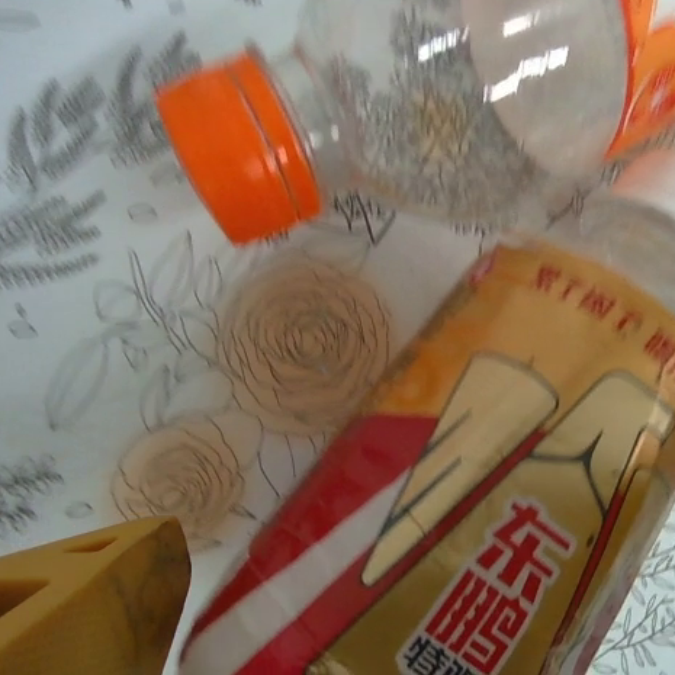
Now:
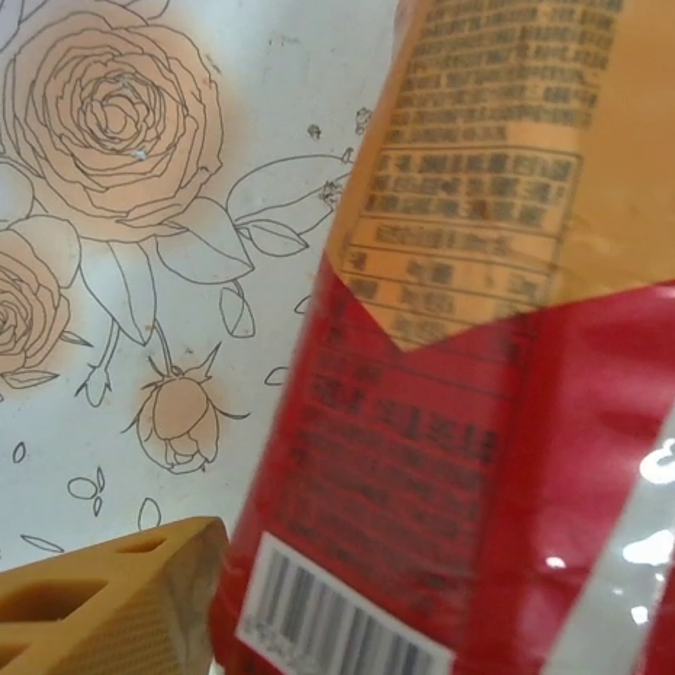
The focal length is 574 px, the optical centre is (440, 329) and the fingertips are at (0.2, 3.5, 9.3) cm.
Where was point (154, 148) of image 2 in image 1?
[334, 366]
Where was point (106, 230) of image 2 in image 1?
[286, 425]
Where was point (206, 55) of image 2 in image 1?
[383, 304]
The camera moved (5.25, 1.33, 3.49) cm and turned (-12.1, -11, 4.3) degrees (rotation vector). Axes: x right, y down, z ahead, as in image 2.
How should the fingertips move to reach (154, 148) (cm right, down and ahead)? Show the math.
In image 1: (334, 366)
Lens distortion: small
With the camera's turn undone = (334, 366) rotated by (12.1, 11, -4.3) degrees = (444, 248)
Disparity in x = 444 - 154 = 290 px
Pixels from centre = 444 - 440 = 4 px
Depth = (focal length · move right - pixels from centre · move ahead) / disparity = (574 · 5.25 - 4 · 3.49) / 290 = (3013.5 - 13.96) / 290 = 2999.54 / 290 = 10.3 cm
Right of the camera = (x - centre x) · depth / focal length = (154 - 440) · 10.3 / 574 = -5.1 cm
Down from the camera = (y - centre y) · depth / focal length = (148 - 329) · 10.3 / 574 = -3.2 cm
Offset = (right, down, depth) - fingertips = (-5.1, -3.2, 10.3) - (0.2, 3.5, 9.3) = (-5.3, -6.7, 1.0) cm
Between the fingers? no
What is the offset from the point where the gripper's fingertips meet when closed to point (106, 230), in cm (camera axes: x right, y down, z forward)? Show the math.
In image 1: (286, 425)
Lens distortion: small
With the camera's turn undone = (286, 425) rotated by (12.1, 11, -4.3) degrees = (404, 308)
Disparity in x = 404 - 106 = 298 px
Pixels from centre = 404 - 440 = -36 px
Depth = (focal length · move right - pixels from centre · move ahead) / disparity = (574 · 5.25 - (-36) · 3.49) / 298 = (3013.5 - (-125.64)) / 298 = 3139.14 / 298 = 10.5 cm
Right of the camera = (x - centre x) · depth / focal length = (106 - 440) · 10.5 / 574 = -6.1 cm
Down from the camera = (y - centre y) · depth / focal length = (230 - 329) · 10.5 / 574 = -1.8 cm
Offset = (right, down, depth) - fingertips = (-6.1, -1.8, 10.5) - (0.2, 3.5, 9.3) = (-6.3, -5.3, 1.2) cm
Between the fingers? no
